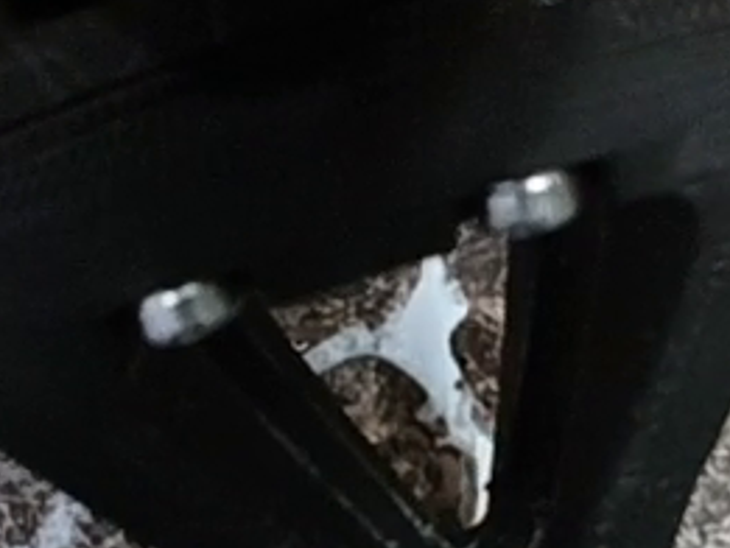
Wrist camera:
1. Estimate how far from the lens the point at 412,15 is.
1.8 in
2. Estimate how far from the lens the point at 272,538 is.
2.7 in
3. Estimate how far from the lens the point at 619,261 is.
2.4 in
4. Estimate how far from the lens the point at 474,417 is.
5.7 in
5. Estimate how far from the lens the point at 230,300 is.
2.1 in
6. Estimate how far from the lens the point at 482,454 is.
5.5 in
